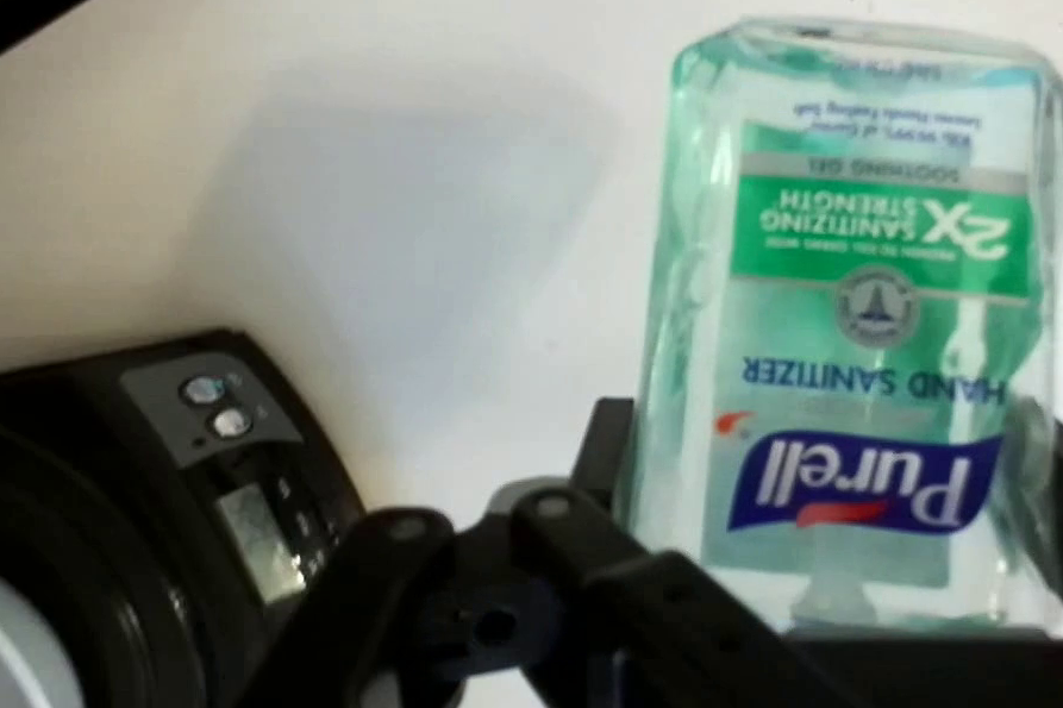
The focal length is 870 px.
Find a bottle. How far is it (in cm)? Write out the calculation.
Location: (842, 438)
Edges: (649, 320), (1050, 330)
Size in pixels = sqrt((1050 - 649)^2 + (330 - 320)^2) = 401 px
True size: about 6.6 cm
Distance from the camera = focal length * true size / size in pixels = 870 * 6.6 / 401 = 14.3 cm
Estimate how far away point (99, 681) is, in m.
0.273
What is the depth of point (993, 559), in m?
0.138
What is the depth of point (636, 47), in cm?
25.6
